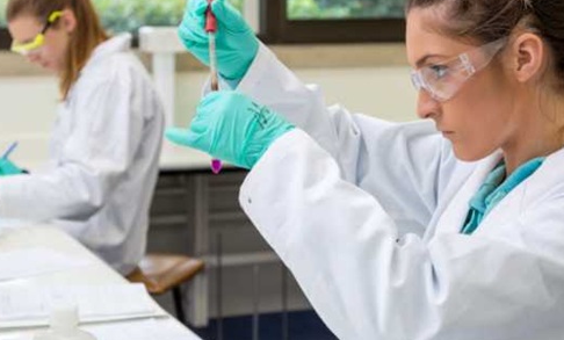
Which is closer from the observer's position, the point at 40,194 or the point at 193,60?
the point at 40,194

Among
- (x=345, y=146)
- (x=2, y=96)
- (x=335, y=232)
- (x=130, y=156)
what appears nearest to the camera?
(x=335, y=232)

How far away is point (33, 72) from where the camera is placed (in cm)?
405

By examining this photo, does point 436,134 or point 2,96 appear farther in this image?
point 2,96

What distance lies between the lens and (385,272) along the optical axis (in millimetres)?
1233

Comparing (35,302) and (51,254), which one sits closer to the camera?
(35,302)

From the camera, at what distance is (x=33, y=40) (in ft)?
9.94

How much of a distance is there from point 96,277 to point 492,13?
3.81 ft

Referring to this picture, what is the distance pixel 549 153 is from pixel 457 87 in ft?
0.55

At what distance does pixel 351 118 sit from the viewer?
1.89 meters

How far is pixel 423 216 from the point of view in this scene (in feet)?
6.01

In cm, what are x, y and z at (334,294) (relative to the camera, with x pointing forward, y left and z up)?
(127, -6, -14)

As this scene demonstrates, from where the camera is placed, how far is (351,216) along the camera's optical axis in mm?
1281

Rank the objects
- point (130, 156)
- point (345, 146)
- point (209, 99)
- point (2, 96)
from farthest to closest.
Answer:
point (2, 96), point (130, 156), point (345, 146), point (209, 99)

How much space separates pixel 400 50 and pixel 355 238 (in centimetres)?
333

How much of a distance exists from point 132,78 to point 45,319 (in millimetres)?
1217

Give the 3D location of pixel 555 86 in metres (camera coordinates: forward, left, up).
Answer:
(1.40, -0.34, 0.10)

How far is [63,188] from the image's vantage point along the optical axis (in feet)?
9.48

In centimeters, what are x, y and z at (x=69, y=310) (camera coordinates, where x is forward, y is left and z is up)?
(140, 27, -18)

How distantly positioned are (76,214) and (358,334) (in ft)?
5.87

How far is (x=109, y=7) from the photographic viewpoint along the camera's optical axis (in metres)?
4.24

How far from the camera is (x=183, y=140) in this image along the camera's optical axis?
157 centimetres

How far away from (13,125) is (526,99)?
2916 millimetres
